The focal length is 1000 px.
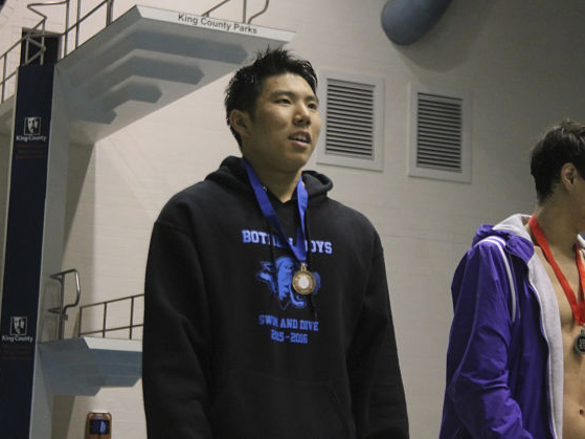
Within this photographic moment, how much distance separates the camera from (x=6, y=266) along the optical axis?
761 centimetres

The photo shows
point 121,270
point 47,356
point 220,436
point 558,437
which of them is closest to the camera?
point 220,436

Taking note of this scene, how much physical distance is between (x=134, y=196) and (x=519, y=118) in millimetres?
4339

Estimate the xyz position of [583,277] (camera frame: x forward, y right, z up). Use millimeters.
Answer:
(3920, 1142, -226)

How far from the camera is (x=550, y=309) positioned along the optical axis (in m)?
3.74

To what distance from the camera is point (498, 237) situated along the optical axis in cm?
395

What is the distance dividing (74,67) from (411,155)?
13.1 feet

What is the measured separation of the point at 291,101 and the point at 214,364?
2.66 ft

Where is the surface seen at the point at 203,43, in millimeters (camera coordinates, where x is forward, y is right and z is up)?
(7280, -647, 1280)

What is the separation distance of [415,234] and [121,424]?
3484 millimetres

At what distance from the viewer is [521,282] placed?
12.5 feet

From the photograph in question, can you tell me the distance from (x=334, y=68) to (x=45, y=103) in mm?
3362

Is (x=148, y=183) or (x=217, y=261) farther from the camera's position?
(x=148, y=183)

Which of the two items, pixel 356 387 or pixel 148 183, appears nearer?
pixel 356 387

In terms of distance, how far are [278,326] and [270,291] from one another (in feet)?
0.33

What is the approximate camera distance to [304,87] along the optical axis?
297 cm

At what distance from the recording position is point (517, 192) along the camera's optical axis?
35.2 feet

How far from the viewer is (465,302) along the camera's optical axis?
3856 mm

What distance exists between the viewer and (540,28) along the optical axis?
11.1 meters

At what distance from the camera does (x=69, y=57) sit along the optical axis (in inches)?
299

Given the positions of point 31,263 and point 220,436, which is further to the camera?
point 31,263

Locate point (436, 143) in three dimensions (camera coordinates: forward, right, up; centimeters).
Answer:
(1050, 152, 80)

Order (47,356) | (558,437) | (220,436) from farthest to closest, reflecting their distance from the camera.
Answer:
(47,356), (558,437), (220,436)
